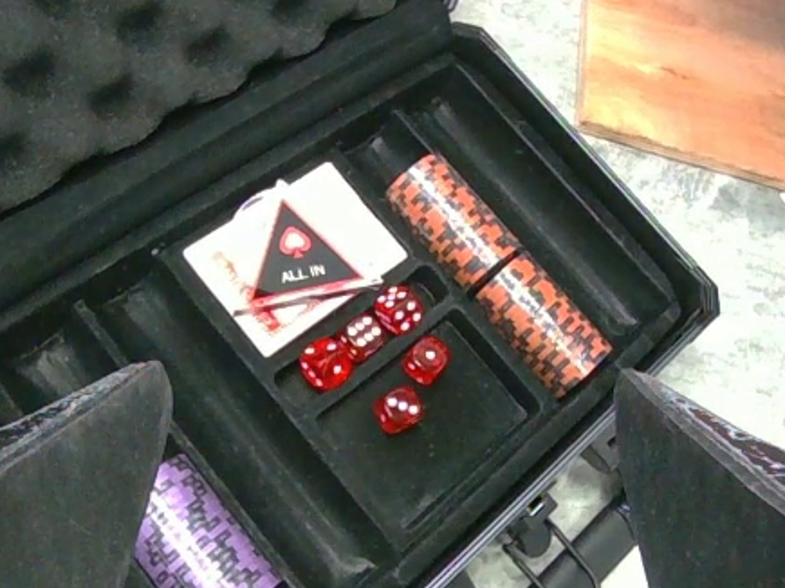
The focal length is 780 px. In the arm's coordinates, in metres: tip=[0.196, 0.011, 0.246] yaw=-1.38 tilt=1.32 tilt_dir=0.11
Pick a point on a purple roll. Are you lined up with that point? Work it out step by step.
Purple roll: at (201, 549)
Going straight down, the gripper lands at: (268, 528)
Gap right in the image ≈ -0.029 m
Gap up in the image ≈ -0.012 m
Image right, in the arm's axes = (cos(yaw), sin(yaw)) = (cos(-1.38), sin(-1.38)) = (0.190, -0.982)
Image up, in the arm's axes = (-sin(yaw), cos(yaw)) = (0.982, 0.190)
Move = gap right · image right + gap up · image up = -0.029 · (0.190, -0.982) + (-0.012) · (0.982, 0.190) = (-0.017, 0.026) m
Goal = tip + move = (0.196, 0.011) + (-0.017, 0.026) = (0.179, 0.037) m
Distance to move = √((-0.017)² + 0.026²) = 0.031 m
Lined up (within 0.02 m)? 0.031 ≥ 0.02, so no
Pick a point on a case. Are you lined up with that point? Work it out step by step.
Case: at (18, 36)
Going straight down, the gripper lands at: (268, 528)
Gap right in the image ≈ -0.121 m
Gap up in the image ≈ 0.169 m
Image right, in the arm's axes = (cos(yaw), sin(yaw)) = (cos(-1.38), sin(-1.38)) = (0.190, -0.982)
Image up, in the arm's axes = (-sin(yaw), cos(yaw)) = (0.982, 0.190)
Move = gap right · image right + gap up · image up = -0.121 · (0.190, -0.982) + 0.169 · (0.982, 0.190) = (0.143, 0.151) m
Goal = tip + move = (0.196, 0.011) + (0.143, 0.151) = (0.339, 0.162) m
Distance to move = √(0.143² + 0.151²) = 0.208 m
Lined up (within 0.02 m)? 0.208 ≥ 0.02, so no
